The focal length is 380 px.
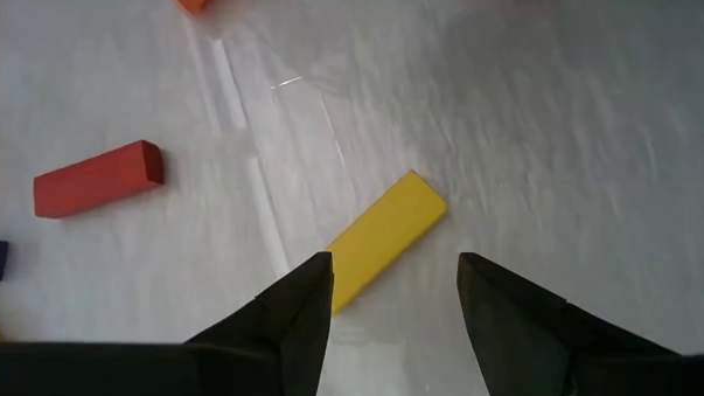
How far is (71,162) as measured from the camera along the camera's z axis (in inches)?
9.27

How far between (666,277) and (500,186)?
0.259ft

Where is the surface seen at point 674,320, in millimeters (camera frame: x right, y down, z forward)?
(138, 52, 160)

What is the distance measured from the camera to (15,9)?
0.881ft

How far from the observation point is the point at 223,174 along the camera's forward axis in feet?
0.701

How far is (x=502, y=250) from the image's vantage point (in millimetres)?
178

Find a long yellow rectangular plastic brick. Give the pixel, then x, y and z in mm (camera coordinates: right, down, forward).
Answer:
(383, 238), at (15, 19, 175)

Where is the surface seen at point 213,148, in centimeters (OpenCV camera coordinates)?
(-8.0, -2.8, 21.8)

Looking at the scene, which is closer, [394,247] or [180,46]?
[394,247]

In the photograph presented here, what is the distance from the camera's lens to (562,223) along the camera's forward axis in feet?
0.576

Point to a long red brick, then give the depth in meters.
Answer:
[97, 178], 0.210 meters

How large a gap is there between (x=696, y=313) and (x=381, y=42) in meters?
0.194

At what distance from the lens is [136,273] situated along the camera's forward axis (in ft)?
0.697

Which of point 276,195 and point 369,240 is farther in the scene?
point 276,195

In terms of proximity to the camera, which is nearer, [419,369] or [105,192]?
[419,369]

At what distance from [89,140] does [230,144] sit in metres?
0.099

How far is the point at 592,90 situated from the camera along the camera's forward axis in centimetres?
18.4

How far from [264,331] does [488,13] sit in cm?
20.2

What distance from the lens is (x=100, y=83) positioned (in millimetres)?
242
